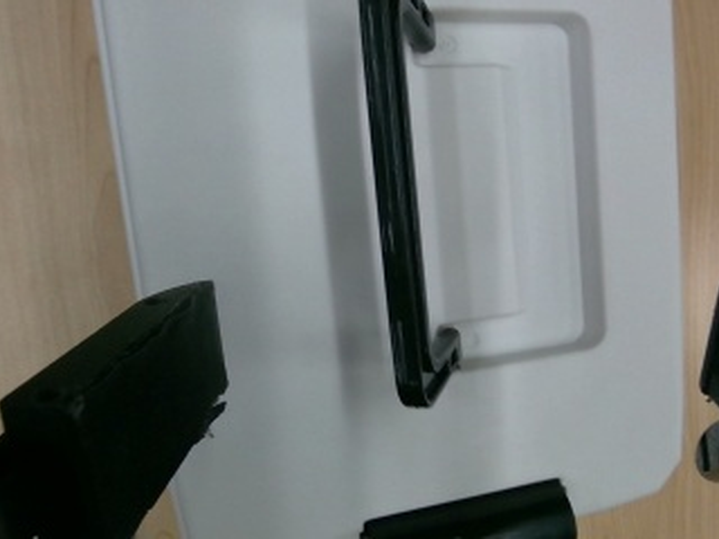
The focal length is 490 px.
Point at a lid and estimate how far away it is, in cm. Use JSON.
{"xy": [239, 203], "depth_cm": 13.5}
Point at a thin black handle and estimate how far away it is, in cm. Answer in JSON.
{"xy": [401, 212], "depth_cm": 9.3}
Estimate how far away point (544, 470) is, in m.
0.166
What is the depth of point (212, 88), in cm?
13.1
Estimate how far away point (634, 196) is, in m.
0.164
